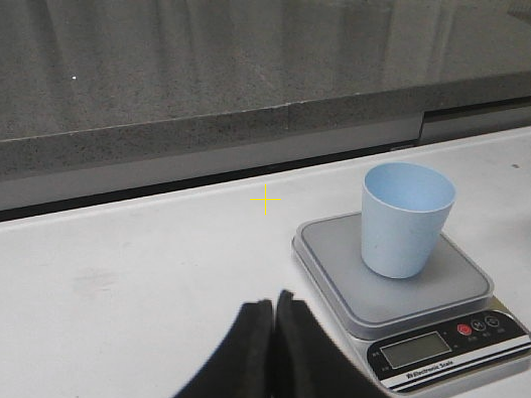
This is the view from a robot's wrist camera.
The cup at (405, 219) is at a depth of 39 cm.
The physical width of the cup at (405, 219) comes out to 6 cm.
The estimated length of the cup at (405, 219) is 10 cm.
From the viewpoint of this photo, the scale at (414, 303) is 42 cm away.
